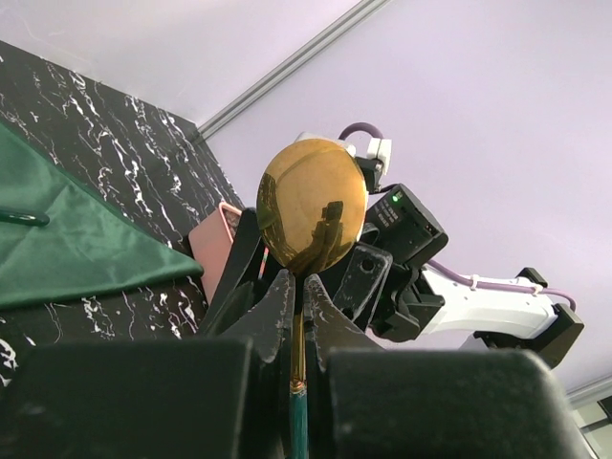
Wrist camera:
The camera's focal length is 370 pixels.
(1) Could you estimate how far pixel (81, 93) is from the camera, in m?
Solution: ~0.601 metres
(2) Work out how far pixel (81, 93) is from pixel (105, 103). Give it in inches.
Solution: ~1.9 inches
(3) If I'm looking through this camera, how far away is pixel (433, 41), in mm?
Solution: ~860 millimetres
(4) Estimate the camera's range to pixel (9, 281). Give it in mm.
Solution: ~327 millimetres
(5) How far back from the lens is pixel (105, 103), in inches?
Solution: ~25.4 inches
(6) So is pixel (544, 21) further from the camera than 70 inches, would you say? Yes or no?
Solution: no
